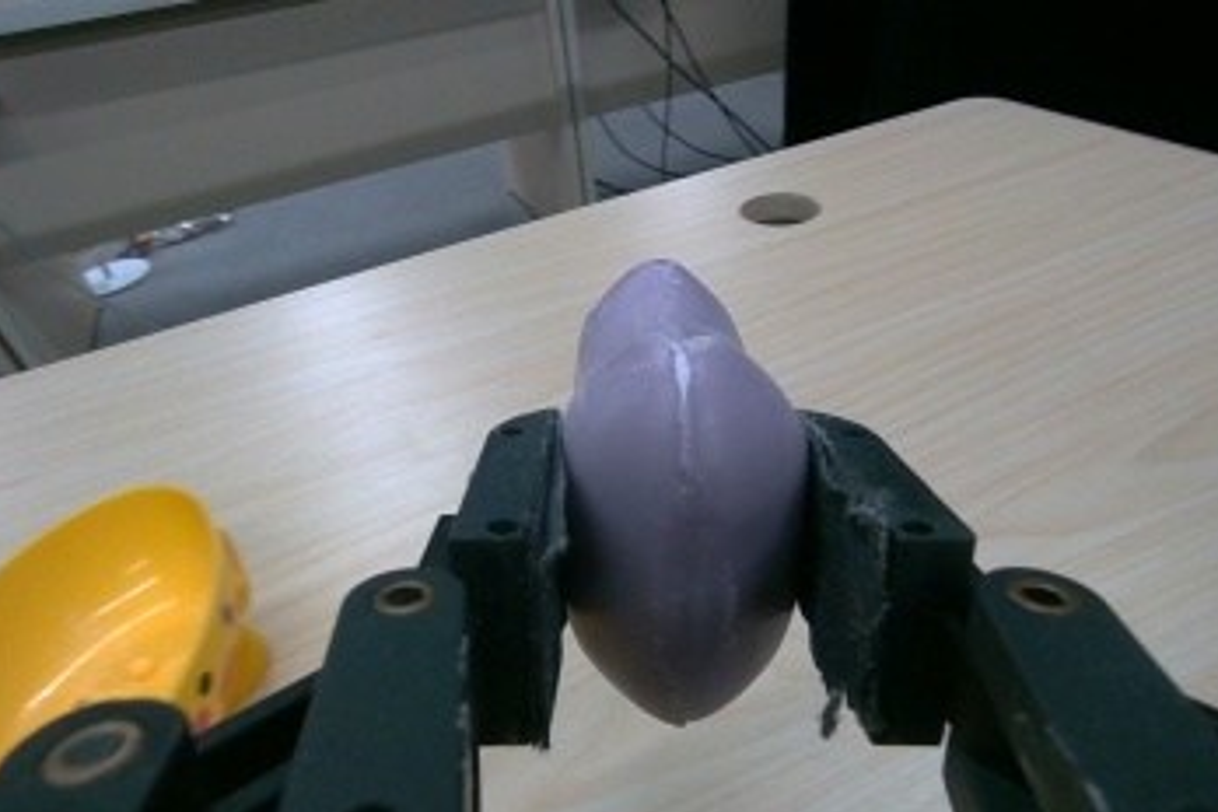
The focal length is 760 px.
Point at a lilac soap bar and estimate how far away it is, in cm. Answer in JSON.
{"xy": [684, 442], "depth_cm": 8.2}
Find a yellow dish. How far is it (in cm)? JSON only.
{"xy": [103, 617], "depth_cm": 22.6}
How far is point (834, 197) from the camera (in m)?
0.50
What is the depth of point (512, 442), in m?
0.10
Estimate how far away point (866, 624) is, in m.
0.08
